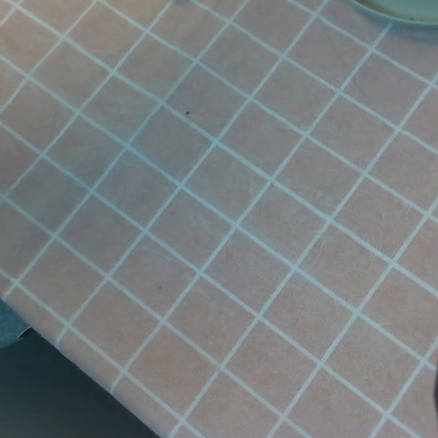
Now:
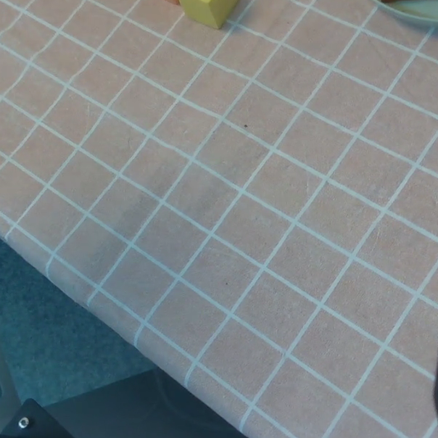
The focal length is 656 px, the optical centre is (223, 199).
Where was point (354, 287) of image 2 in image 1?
[294, 300]
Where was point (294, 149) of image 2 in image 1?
[239, 144]
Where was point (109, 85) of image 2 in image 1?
[32, 48]
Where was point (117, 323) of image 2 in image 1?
[37, 324]
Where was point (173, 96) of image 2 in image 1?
[106, 70]
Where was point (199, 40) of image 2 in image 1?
[137, 5]
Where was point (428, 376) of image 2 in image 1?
[363, 397]
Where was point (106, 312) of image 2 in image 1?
[25, 311]
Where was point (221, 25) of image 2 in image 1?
out of view
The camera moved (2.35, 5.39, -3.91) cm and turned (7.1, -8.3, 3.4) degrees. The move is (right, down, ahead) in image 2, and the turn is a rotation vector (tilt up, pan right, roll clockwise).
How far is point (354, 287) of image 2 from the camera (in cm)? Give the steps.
Match in image 1: (294, 300)
Lens distortion: small
With the camera's turn undone = (294, 300) rotated by (-7.1, 8.3, -3.4) degrees = (405, 382)
Shift in y = 382 - 287 = 95 px
Pixels from centre = 382 - 199 = 183 px
Depth = (focal length * move down - pixels from centre * move ahead) / shift = (656 * 5.39 - 183 * (-3.91)) / 95 = (3535.84 - (-715.53)) / 95 = 4251.37 / 95 = 44.8 cm
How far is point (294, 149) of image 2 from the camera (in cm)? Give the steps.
Match in image 1: (239, 144)
Lens distortion: small
With the camera's turn undone = (239, 144) rotated by (-7.1, 8.3, -3.4) degrees = (334, 222)
Shift in y = 222 - 149 = 73 px
Pixels from centre = 222 - 199 = 23 px
Depth = (focal length * move down - pixels from centre * move ahead) / shift = (656 * 5.39 - 23 * (-3.91)) / 73 = (3535.84 - (-89.93)) / 73 = 3625.77 / 73 = 49.7 cm
